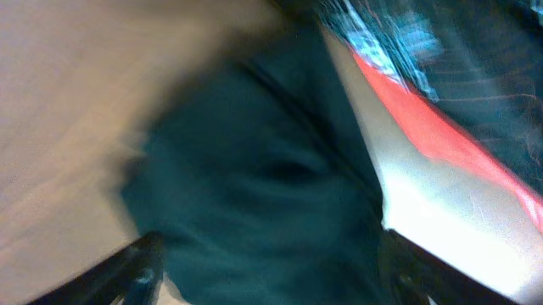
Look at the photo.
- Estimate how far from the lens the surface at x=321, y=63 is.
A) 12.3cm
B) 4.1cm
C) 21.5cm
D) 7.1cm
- C
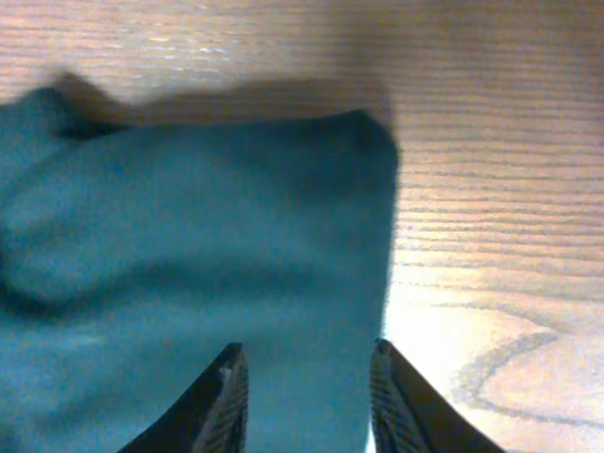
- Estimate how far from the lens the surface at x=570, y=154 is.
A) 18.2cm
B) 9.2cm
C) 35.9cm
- A
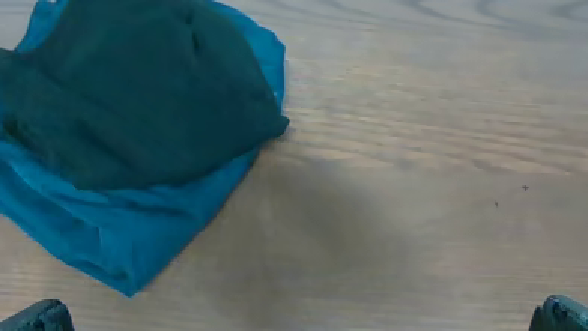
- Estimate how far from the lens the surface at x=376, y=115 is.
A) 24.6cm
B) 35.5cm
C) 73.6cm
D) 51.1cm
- D
